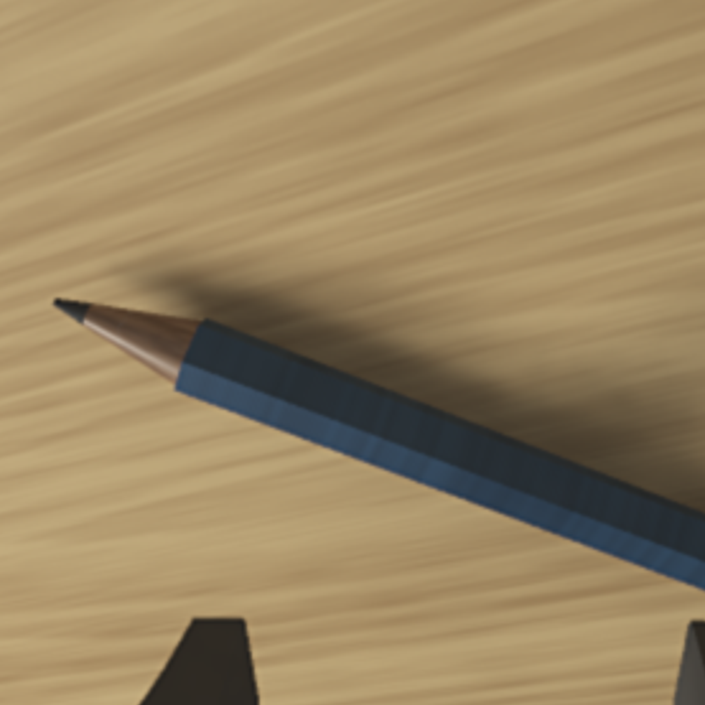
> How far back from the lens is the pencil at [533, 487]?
12.9 cm
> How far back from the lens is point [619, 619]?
15.5 cm
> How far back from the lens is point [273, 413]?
12.9 cm
